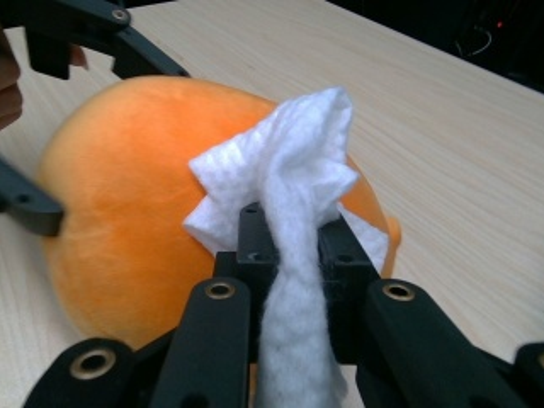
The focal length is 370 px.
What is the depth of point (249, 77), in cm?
39.8
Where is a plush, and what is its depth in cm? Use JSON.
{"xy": [128, 262], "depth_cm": 10.6}
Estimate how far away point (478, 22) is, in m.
1.51
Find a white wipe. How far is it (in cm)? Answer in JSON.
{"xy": [277, 165], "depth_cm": 9.0}
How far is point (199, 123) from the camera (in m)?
0.12
